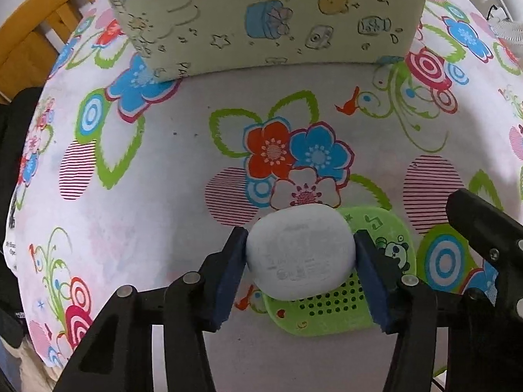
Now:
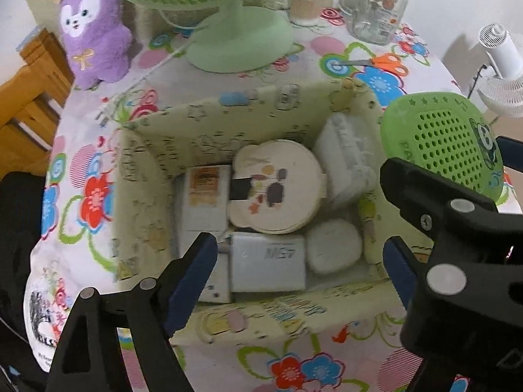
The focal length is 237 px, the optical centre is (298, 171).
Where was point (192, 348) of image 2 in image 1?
[160, 118]
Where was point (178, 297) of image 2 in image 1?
on the gripper
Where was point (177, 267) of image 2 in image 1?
on the gripper
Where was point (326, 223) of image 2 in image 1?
hidden
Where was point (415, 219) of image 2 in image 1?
on the gripper
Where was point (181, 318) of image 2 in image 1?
on the gripper
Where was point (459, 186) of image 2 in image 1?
on the gripper
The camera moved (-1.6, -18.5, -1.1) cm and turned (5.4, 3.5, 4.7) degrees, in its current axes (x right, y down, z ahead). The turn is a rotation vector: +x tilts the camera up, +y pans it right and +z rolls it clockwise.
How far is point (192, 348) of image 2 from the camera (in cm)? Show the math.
Same point in image 1: (160, 118)
Lens distortion: too large to triangulate
Estimated depth ≈ 16.1 cm
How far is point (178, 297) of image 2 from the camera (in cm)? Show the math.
Same point in image 1: it moves with the camera, so can't triangulate
Estimated depth ≈ 6.5 cm
